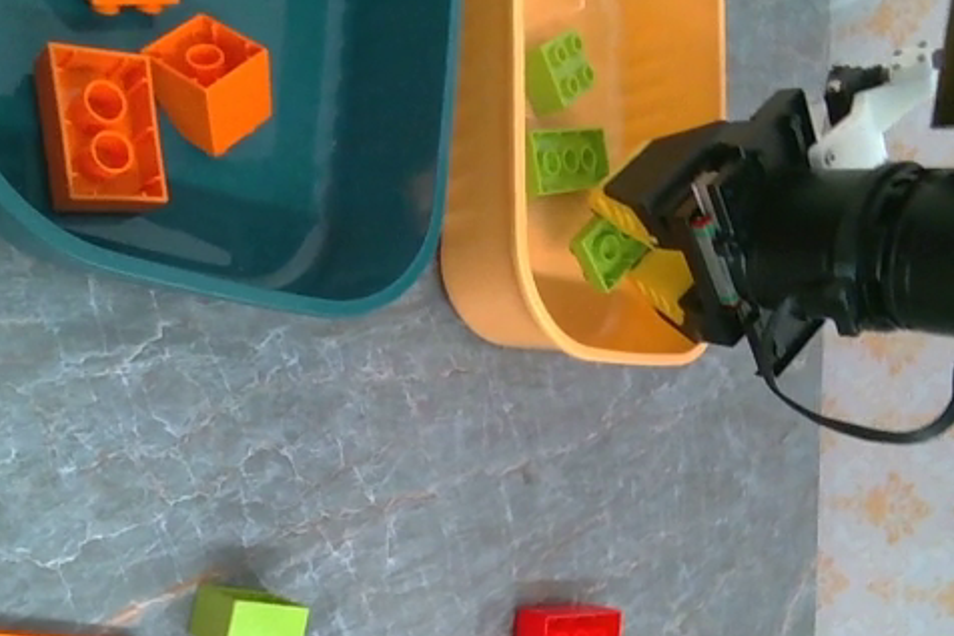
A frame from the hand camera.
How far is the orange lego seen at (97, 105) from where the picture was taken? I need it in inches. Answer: ~10.1in
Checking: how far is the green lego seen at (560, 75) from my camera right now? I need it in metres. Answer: ~0.399m
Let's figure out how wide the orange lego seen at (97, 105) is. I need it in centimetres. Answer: ~3.6cm
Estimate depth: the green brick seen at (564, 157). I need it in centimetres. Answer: ~41.5cm
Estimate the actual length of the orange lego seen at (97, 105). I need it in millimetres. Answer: ~50mm
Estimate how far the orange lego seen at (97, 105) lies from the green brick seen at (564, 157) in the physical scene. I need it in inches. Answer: ~9.6in
